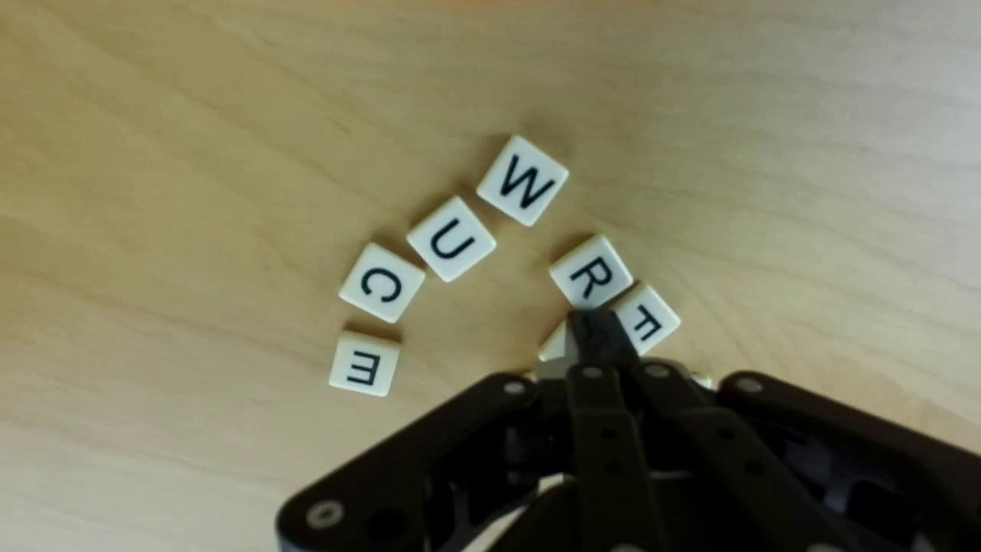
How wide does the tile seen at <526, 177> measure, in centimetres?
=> 1.9
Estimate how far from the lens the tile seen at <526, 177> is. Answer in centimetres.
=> 15.0
